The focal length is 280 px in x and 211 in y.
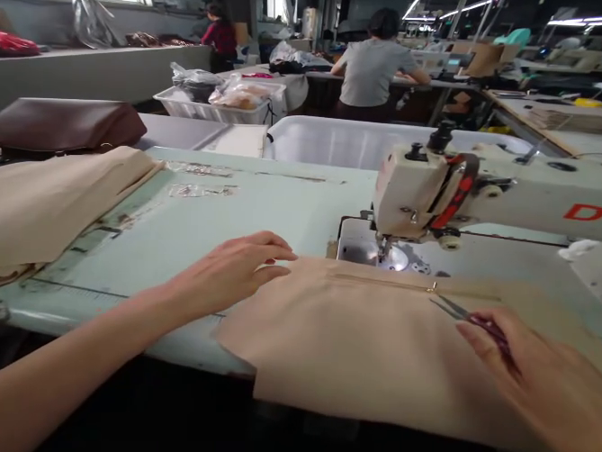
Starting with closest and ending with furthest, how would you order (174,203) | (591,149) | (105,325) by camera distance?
(105,325), (174,203), (591,149)

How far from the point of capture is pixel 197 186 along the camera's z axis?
0.538 m

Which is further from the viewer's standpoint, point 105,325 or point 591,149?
point 591,149

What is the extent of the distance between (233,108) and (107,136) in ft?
2.655

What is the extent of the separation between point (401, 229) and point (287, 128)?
1.000m

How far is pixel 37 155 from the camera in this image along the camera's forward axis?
2.105ft

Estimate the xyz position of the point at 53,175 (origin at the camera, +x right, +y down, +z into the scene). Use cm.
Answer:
(-43.2, -11.7, 46.1)

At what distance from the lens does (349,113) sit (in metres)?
1.676

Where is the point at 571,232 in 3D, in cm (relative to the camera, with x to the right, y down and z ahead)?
(24.8, 0.6, 26.7)

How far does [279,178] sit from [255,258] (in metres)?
0.357

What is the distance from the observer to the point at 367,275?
39.0 cm

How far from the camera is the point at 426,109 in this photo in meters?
2.129

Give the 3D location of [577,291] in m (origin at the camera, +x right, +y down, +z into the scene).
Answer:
(0.361, 0.110, 0.400)

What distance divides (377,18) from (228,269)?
6.197ft

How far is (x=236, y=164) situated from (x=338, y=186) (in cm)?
24.8

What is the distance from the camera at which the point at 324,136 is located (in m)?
1.237

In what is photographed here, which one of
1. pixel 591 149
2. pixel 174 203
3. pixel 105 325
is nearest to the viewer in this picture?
pixel 105 325

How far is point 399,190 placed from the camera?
0.878 feet

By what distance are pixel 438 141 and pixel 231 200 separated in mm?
367

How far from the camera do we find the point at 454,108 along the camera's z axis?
3.116 metres

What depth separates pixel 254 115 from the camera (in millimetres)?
1358

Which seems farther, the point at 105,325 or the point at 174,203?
the point at 174,203
